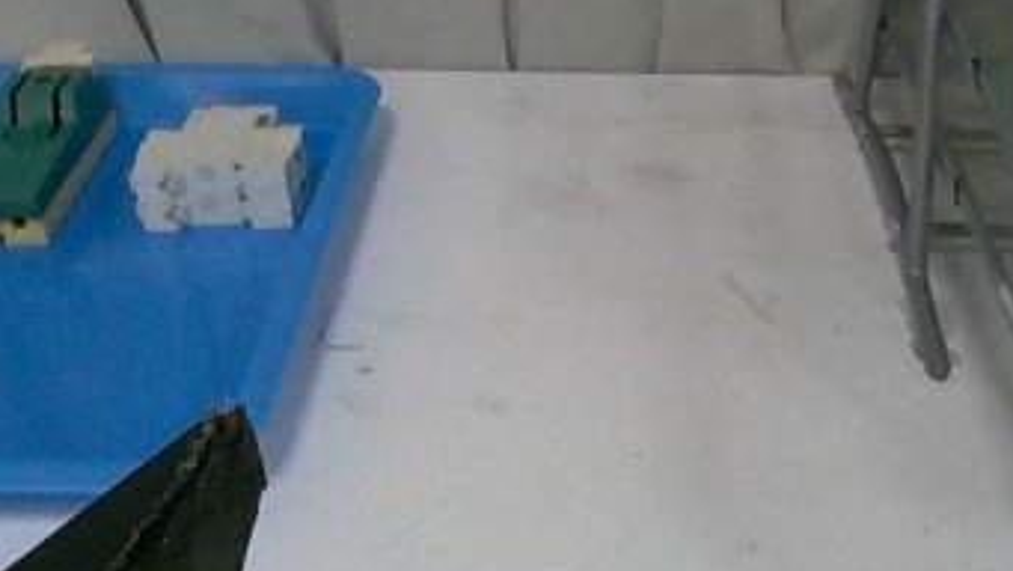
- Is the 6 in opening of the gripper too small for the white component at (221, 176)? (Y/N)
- N
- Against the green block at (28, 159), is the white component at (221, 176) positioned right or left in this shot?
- Right
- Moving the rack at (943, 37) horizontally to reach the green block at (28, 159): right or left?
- Left
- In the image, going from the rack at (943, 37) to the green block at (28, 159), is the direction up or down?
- Down
